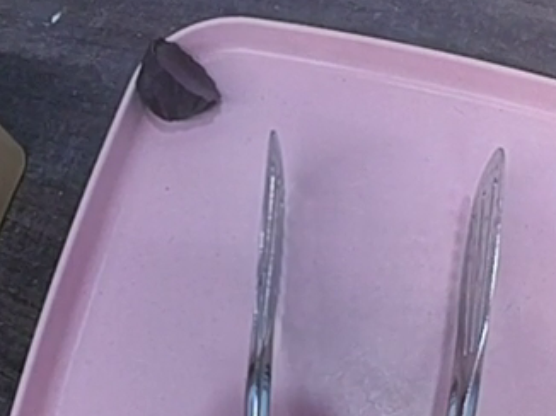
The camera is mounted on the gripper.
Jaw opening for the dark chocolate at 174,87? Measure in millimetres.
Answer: 26 millimetres
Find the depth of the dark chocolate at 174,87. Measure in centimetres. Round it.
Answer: 17 centimetres
